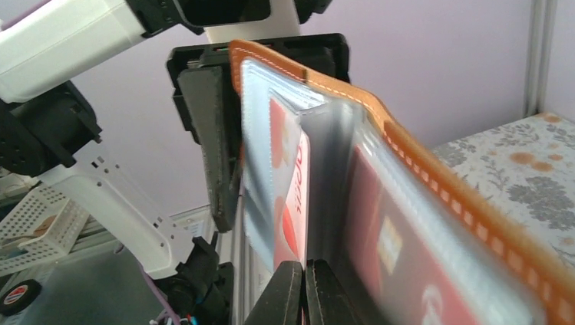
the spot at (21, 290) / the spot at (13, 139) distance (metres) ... 0.601
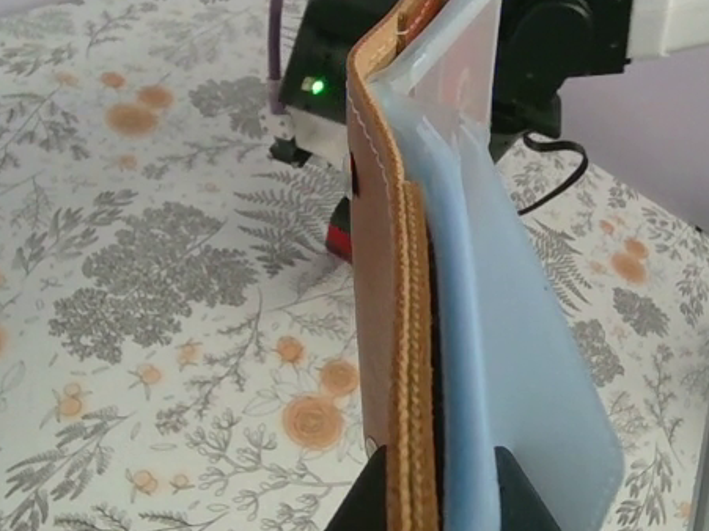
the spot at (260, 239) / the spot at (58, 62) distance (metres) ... 0.246
